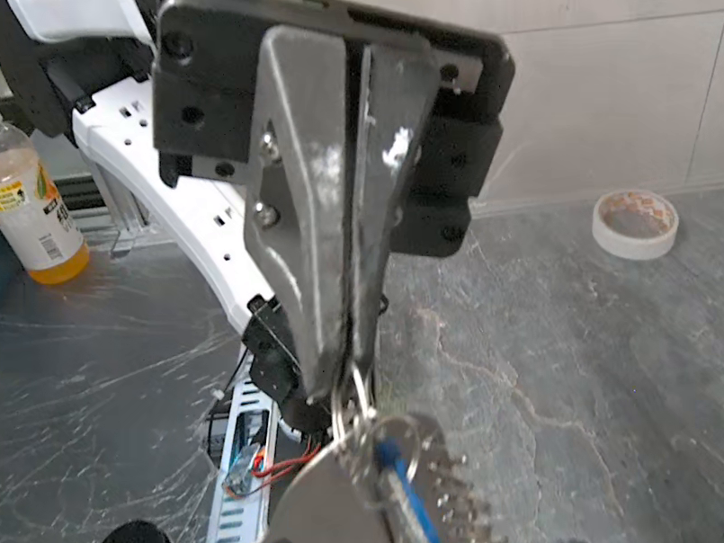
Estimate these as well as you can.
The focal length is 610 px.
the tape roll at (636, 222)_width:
9 centimetres
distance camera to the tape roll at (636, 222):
70 centimetres
